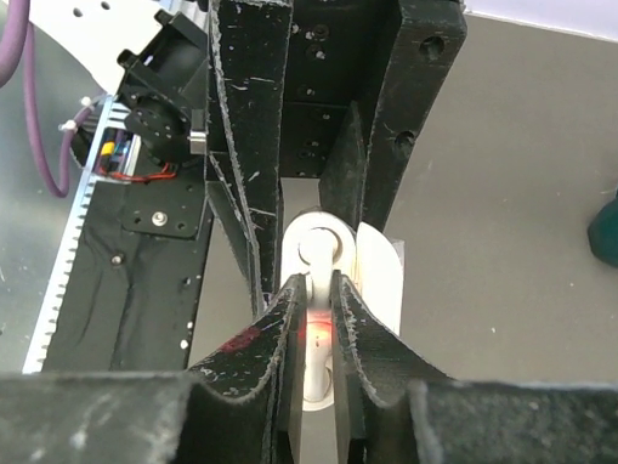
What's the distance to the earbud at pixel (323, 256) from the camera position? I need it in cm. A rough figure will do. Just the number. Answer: 15
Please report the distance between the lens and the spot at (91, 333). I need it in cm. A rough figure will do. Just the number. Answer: 42
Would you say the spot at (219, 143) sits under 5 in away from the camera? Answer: no
